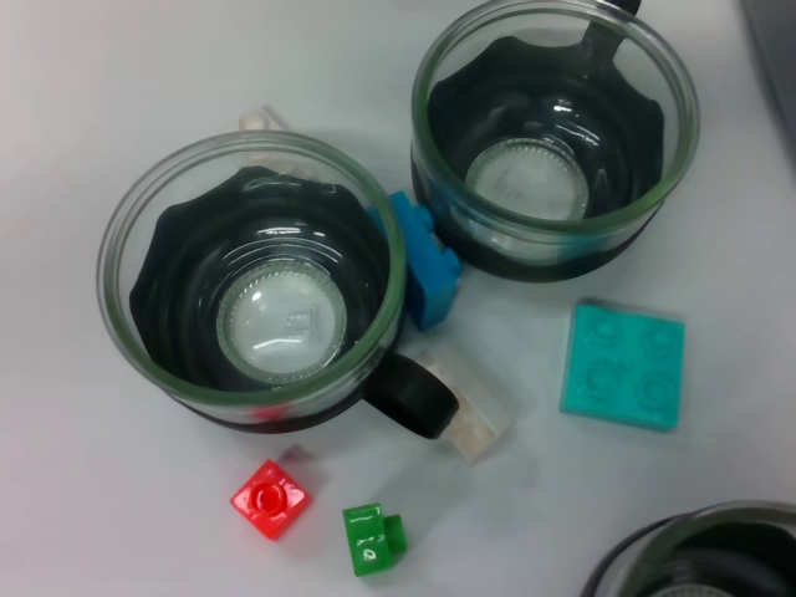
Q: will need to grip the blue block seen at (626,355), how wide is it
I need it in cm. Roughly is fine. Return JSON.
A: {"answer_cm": 3}
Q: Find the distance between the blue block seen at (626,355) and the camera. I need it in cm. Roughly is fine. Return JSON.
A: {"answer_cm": 22}
